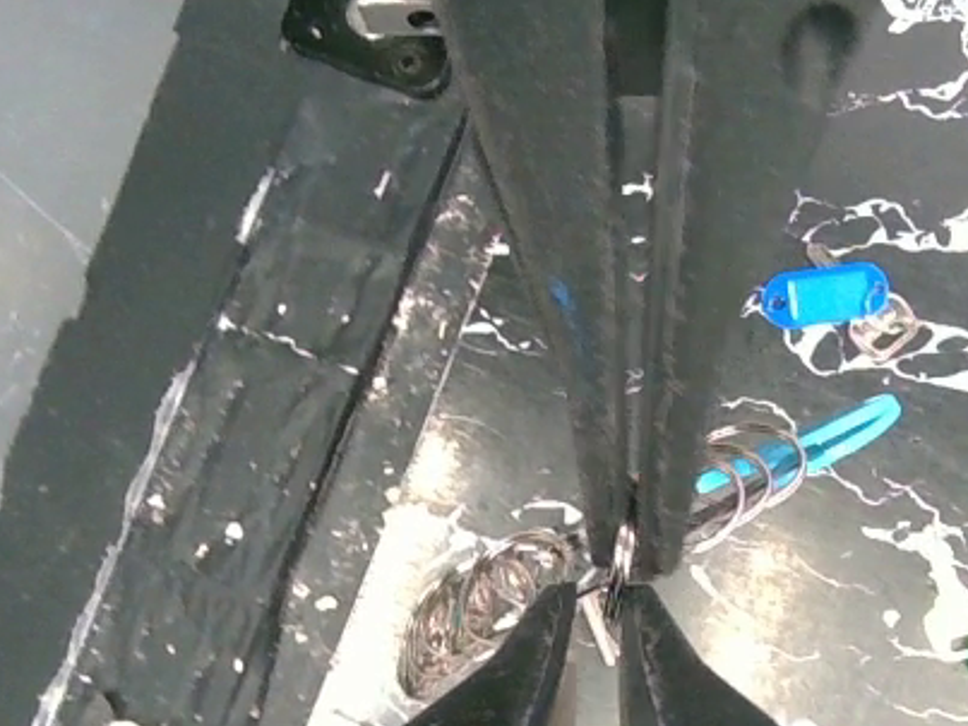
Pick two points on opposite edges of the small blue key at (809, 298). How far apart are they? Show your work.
Physical size ≈ 4.9 cm
Endpoints: (761, 305), (887, 287)
Apparent size = √((887 - 761)² + (305 - 287)²) = 127 px
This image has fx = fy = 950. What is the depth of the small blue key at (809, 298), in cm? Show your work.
Depth = focal length · physical size / apparent size = 950 · 4.9 / 127 = 36.7 cm
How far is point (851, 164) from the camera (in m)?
0.375
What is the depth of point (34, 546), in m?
0.369
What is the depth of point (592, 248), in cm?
11.0
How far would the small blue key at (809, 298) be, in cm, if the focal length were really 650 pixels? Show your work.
Depth = focal length · physical size / apparent size = 650 · 4.9 / 127 = 25.1 cm
